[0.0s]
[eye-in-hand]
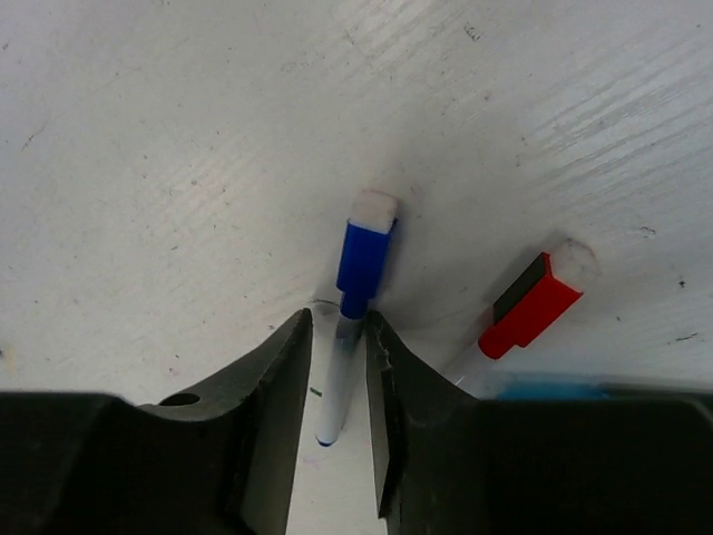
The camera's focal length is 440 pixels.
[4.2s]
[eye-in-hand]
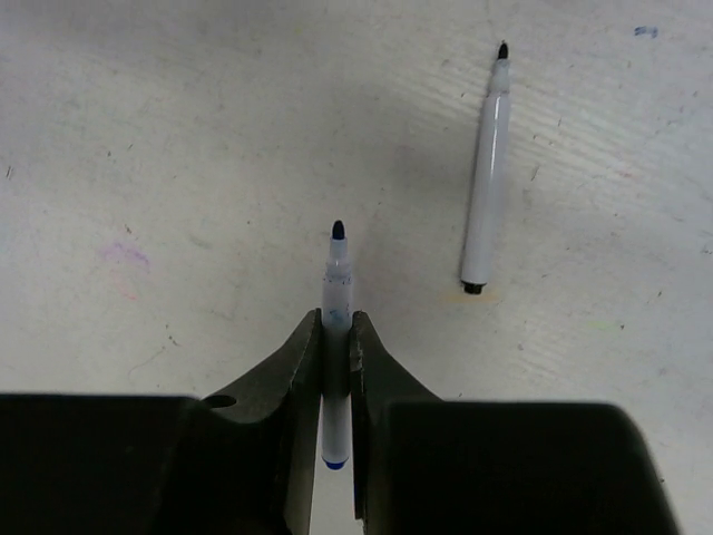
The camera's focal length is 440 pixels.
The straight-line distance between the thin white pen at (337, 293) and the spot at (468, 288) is 0.055 meters.
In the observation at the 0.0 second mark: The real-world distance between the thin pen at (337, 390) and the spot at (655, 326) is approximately 0.108 meters.
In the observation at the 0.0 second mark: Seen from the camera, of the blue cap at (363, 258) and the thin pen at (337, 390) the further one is the thin pen.
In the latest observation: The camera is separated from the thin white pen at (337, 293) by 0.144 meters.
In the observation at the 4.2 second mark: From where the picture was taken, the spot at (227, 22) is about 0.167 meters away.
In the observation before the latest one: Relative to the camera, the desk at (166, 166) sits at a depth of 0.142 meters.
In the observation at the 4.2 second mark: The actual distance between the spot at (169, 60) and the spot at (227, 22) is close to 0.030 meters.
